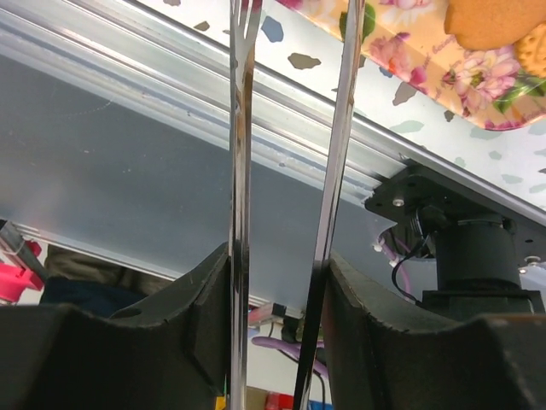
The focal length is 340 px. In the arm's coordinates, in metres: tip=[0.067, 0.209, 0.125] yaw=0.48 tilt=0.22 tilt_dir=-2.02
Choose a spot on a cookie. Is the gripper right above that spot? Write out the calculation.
Cookie: pixel (482, 25)
Where the gripper would land: (311, 78)
Gap right in the image ≈ 0.076 m
Gap up in the image ≈ 0.054 m
Image right, in the arm's axes = (cos(yaw), sin(yaw)) = (cos(0.48), sin(0.48)) = (0.887, 0.462)
Image up, in the arm's axes = (-sin(yaw), cos(yaw)) = (-0.462, 0.887)
Move = gap right · image right + gap up · image up = 0.076 · (0.887, 0.462) + 0.054 · (-0.462, 0.887) = (0.042, 0.083) m
New position = tip + move = (0.067, 0.209) + (0.042, 0.083) = (0.109, 0.292) m
Length of the move = √(0.042² + 0.083²) = 0.093 m
Lined up (within 0.02 m)? 0.093 ≥ 0.02, so no
